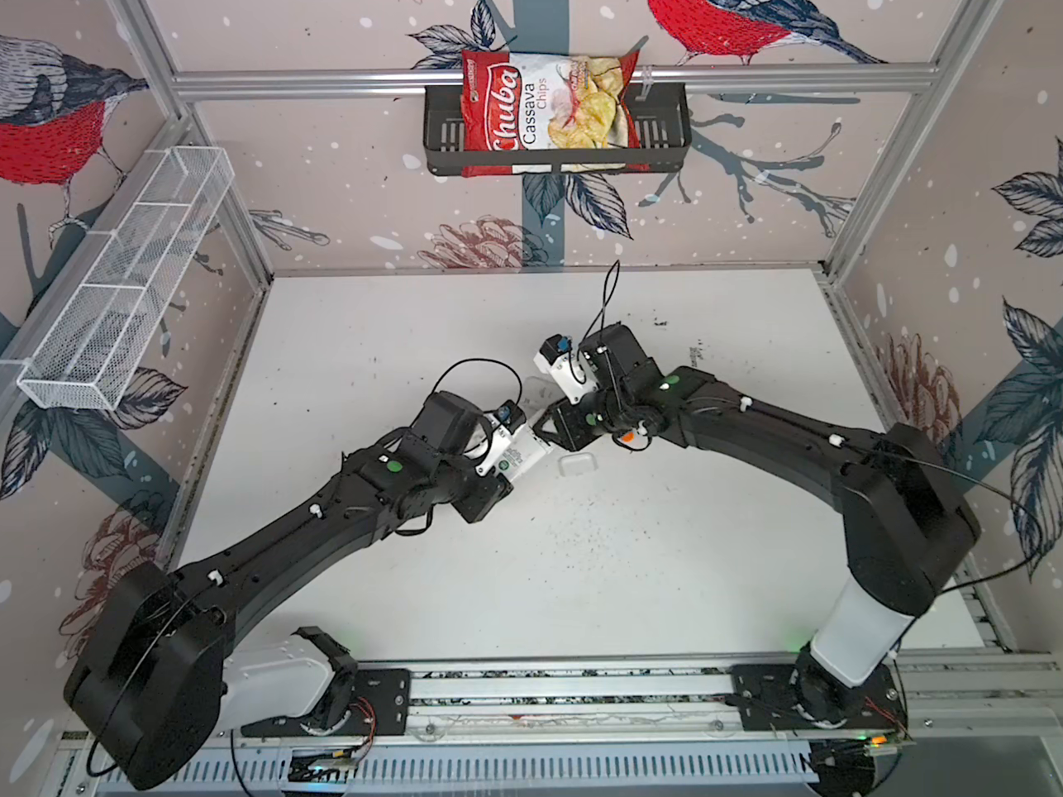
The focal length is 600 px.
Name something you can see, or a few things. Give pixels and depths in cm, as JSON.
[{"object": "black wire basket", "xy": [664, 125], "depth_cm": 96.0}, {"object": "red cassava chips bag", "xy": [513, 102], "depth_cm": 88.5}, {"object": "aluminium mounting rail", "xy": [1001, 695], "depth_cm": 75.3}]
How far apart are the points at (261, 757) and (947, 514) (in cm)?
77.9
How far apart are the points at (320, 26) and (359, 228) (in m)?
0.395
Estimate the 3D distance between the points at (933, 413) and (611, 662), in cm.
66.8
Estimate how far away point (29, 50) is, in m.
0.708
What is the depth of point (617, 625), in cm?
81.3
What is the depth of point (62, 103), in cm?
75.9
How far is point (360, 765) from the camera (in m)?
0.707
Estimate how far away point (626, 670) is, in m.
0.780
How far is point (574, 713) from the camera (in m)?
0.739
